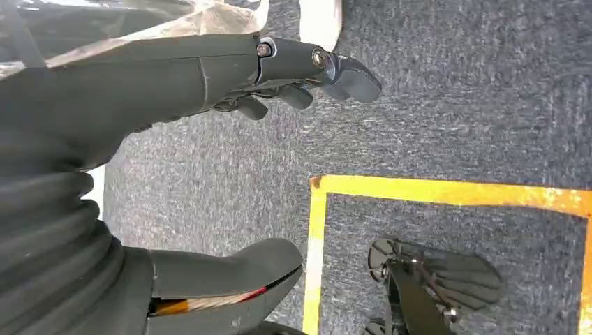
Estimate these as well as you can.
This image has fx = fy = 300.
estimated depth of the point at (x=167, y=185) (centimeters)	105
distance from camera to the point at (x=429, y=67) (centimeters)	58
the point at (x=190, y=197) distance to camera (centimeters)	97
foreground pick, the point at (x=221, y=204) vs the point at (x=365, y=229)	point at (x=365, y=229)
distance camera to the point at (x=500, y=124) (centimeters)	51
